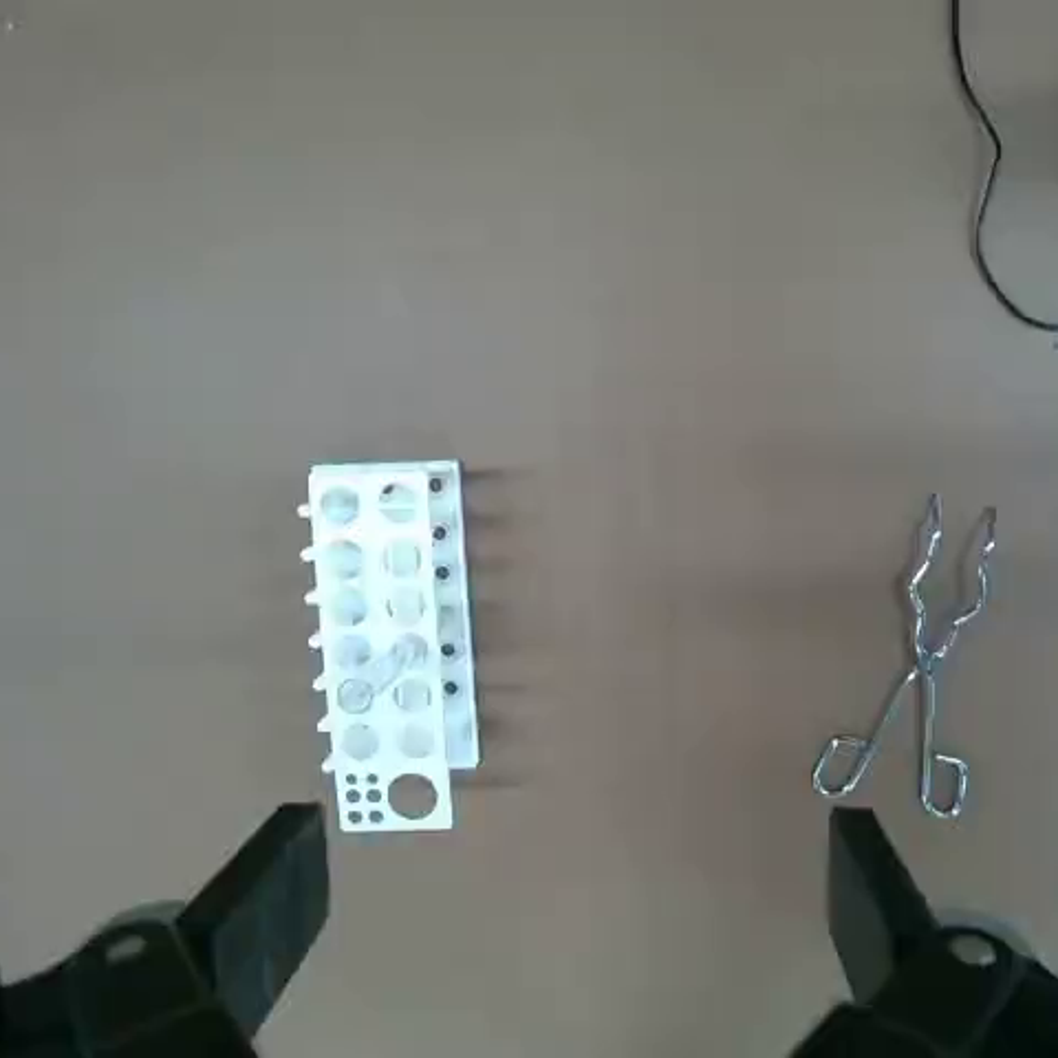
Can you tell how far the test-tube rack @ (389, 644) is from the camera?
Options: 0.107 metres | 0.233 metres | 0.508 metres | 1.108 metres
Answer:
0.508 metres
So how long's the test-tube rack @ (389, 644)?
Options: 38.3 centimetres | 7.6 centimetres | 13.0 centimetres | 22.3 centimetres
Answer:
22.3 centimetres
